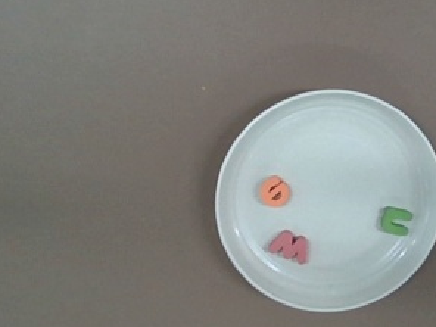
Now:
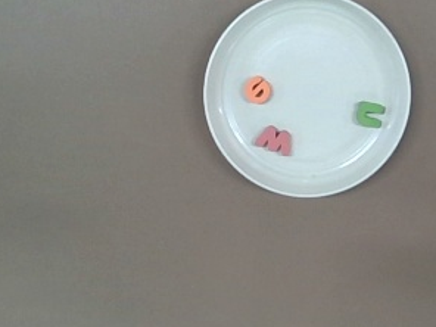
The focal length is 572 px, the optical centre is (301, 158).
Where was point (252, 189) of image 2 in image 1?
[261, 298]
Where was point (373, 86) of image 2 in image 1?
[401, 190]
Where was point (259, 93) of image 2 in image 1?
[277, 195]
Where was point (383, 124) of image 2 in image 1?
[410, 232]
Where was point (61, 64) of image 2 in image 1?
[46, 153]
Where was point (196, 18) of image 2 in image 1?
[208, 109]
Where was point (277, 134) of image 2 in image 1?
[294, 240]
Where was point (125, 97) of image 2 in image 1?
[121, 194]
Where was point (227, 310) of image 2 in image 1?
out of view
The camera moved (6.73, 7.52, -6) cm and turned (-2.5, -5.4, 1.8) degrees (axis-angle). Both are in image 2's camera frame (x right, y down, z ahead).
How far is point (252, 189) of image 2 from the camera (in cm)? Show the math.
In image 1: (261, 298)
Lens distortion: small
Without the rotation = (261, 298) rotated by (2.5, 5.4, -1.8) degrees = (319, 272)
Disparity in y = 272 − 189 = 83 px
Pixels from centre = 272 − 158 = 114 px
Depth = (focal length × move down − pixels from centre × move ahead) / disparity = (572 × 7.52 − 114 × (-6)) / 83 = (4301.44 − (-684)) / 83 = 4985.44 / 83 = 60.1 cm
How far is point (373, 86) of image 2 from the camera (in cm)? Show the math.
In image 1: (401, 190)
Lens distortion: small
Without the rotation = (401, 190) rotated by (2.5, 5.4, -1.8) degrees = (458, 161)
Disparity in x = 458 − 373 = 85 px
Pixels from centre = 458 − 301 = 157 px
Depth = (focal length × move right − pixels from centre × move ahead) / disparity = (572 × 6.73 − 157 × (-6)) / 85 = (3849.56 − (-942)) / 85 = 4791.56 / 85 = 56.4 cm
